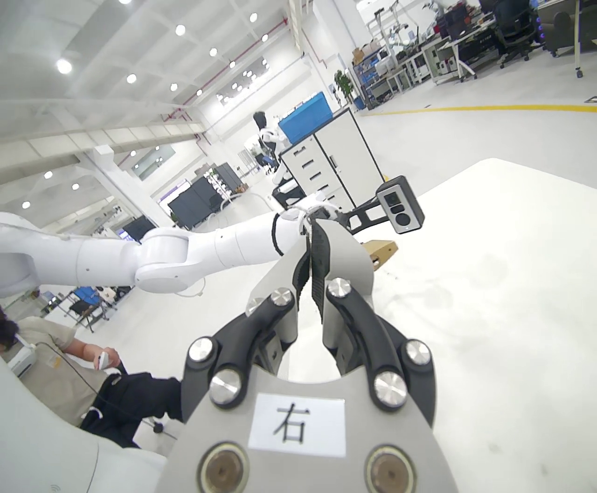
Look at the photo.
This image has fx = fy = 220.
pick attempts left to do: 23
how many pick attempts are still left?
23 pick attempts
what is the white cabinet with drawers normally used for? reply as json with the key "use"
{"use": "storing things"}
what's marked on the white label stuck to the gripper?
a black chinese character, 右
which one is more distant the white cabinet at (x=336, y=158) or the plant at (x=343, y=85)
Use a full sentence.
Comparing the plant at (x=343, y=85) and the white cabinet at (x=336, y=158), the more distant object is the plant.
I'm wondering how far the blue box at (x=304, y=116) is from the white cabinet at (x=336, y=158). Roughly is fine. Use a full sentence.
The direct distance between the white cabinet at (x=336, y=158) and the blue box at (x=304, y=116) works out to 0.5 m.
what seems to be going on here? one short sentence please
a robot arm with a gripper seems to be working over a white table while someone sits nearby.
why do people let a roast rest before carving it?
so it keeps its juices
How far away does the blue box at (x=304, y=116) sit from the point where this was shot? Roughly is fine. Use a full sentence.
The camera's distance to the blue box at (x=304, y=116) comes out to 1.9 m.
